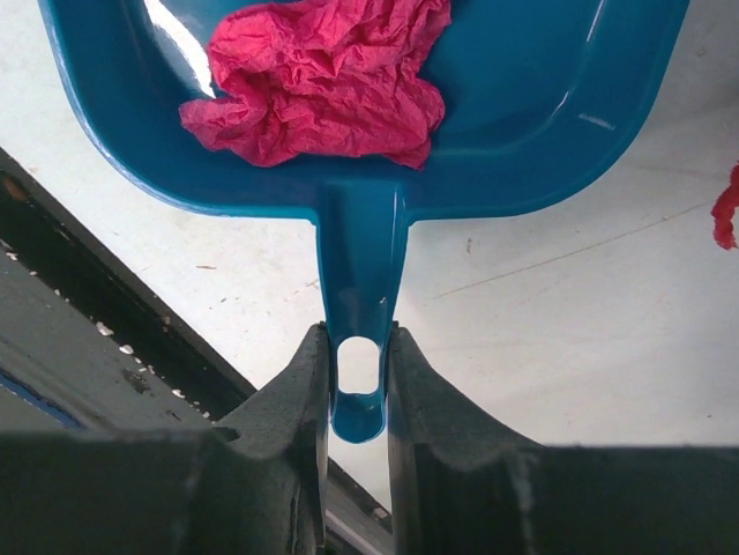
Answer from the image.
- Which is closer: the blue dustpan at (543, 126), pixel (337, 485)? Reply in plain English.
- Between the blue dustpan at (543, 126) and pixel (337, 485), the one more in the foreground is the blue dustpan at (543, 126).
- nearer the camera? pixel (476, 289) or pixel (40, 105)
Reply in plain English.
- Comparing pixel (476, 289) with pixel (40, 105), the nearer to the camera is pixel (40, 105).
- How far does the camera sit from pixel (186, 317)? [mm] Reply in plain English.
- In this image, the depth of pixel (186, 317) is roughly 197 mm.
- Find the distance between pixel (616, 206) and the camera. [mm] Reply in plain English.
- From the viewpoint of this photo, pixel (616, 206) is 168 mm away.
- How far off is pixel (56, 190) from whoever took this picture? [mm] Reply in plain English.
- Pixel (56, 190) has a depth from the camera of 159 mm.
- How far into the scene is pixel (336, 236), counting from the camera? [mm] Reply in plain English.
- The camera is separated from pixel (336, 236) by 123 mm.
